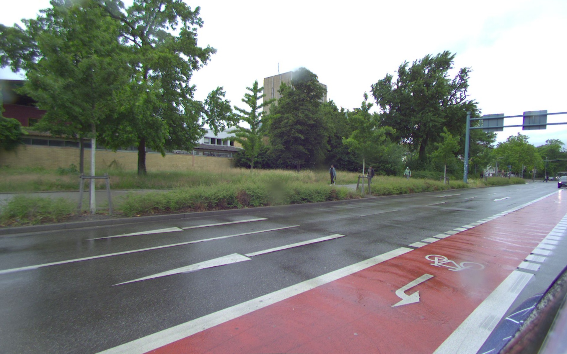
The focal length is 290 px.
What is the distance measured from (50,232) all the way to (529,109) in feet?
122

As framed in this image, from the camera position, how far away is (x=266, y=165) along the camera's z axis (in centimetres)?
3672

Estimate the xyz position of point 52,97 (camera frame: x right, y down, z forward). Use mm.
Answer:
(-5501, -1768, 7107)

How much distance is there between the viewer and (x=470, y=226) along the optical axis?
28.1 feet

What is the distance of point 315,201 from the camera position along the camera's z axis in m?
13.4

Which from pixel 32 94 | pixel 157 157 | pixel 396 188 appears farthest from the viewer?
pixel 157 157

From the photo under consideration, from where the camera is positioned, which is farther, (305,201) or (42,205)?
(305,201)

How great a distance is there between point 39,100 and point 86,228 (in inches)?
140

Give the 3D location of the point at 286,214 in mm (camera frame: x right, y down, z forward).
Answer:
(218, 1373, 10211)

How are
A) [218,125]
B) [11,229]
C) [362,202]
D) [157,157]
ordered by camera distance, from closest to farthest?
[11,229] → [362,202] → [218,125] → [157,157]

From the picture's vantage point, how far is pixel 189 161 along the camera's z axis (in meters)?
31.8

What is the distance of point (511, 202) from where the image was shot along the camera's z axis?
16.1 metres

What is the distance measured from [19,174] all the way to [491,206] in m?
23.8

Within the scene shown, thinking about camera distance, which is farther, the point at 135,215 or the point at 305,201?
the point at 305,201

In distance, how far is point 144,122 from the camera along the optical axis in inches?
555

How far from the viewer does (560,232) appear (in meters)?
7.79

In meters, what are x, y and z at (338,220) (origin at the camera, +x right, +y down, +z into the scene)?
(1.84, 1.42, 9.19)

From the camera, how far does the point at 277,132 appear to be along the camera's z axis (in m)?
30.7

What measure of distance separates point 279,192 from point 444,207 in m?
7.61

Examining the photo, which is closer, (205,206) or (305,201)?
(205,206)

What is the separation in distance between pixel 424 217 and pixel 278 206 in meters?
5.34

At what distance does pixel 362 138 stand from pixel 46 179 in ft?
53.9

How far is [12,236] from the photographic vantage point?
625 centimetres
